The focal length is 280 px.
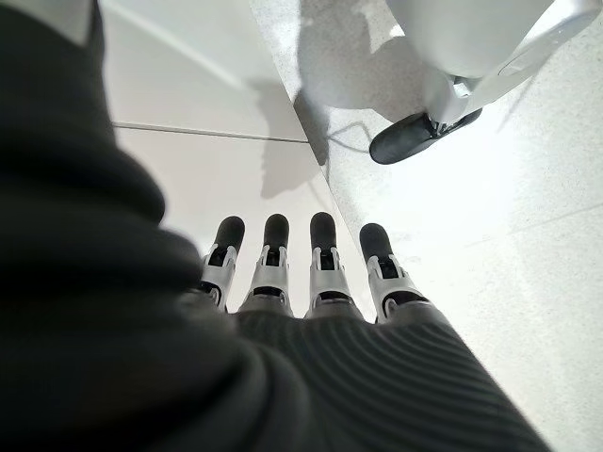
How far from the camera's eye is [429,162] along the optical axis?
46.7 centimetres

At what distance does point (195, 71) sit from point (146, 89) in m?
0.075

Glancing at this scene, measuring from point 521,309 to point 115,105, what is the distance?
612 millimetres

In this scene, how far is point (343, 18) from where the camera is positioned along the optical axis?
465mm

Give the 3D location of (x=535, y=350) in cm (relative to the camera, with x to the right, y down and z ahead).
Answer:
(43.0, 20.3, 46.5)

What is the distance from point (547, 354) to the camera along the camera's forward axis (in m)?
0.460

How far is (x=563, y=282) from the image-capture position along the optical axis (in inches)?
17.12

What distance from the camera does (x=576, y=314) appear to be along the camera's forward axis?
43.6cm

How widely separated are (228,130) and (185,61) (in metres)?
0.061

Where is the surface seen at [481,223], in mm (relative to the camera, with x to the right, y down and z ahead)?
(332, -10, 459)

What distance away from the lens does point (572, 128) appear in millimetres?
393

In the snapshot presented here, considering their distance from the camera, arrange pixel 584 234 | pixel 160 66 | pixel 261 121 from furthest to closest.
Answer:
pixel 584 234
pixel 261 121
pixel 160 66

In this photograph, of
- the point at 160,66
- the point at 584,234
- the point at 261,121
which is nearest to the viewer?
the point at 160,66

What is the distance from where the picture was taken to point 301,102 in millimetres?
517

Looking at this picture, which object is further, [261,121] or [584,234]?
[584,234]

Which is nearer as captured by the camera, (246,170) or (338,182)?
(246,170)

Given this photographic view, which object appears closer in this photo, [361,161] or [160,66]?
[160,66]

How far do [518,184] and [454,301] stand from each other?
0.216m

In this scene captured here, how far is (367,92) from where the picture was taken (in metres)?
0.478

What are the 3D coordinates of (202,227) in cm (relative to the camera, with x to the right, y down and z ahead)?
(-4.8, -0.1, 17.8)

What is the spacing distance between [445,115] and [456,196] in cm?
18.8

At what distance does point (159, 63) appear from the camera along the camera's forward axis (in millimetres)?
198

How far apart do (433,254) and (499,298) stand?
0.404 feet
